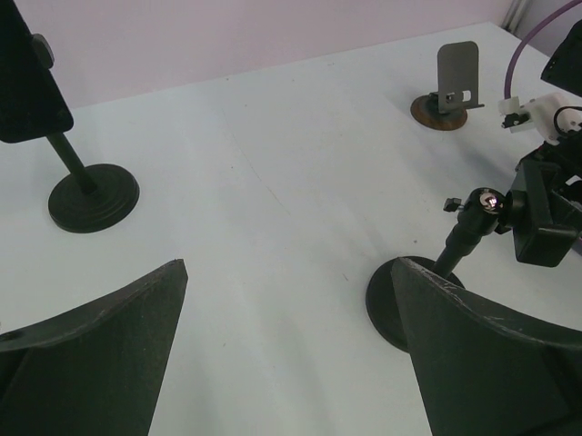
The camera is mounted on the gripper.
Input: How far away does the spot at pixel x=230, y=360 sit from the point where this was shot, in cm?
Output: 35 cm.
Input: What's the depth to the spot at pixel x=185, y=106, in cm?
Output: 60 cm.
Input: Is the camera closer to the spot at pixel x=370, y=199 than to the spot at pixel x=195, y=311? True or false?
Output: False.
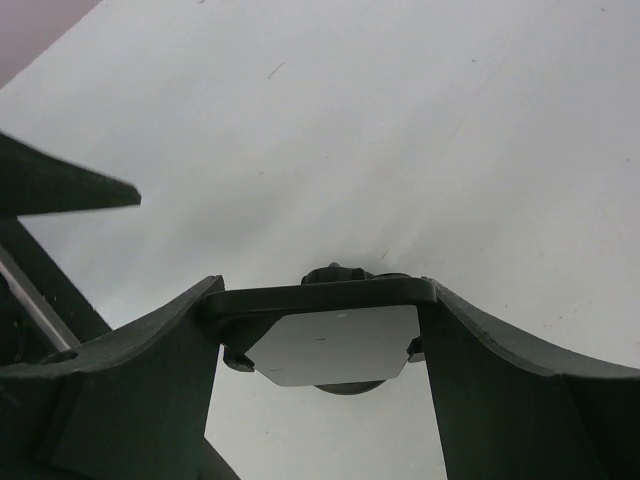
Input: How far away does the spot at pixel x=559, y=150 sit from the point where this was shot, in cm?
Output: 39 cm.
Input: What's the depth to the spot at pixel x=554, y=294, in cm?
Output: 36 cm.
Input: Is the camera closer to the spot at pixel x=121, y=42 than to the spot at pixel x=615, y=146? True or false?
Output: False.
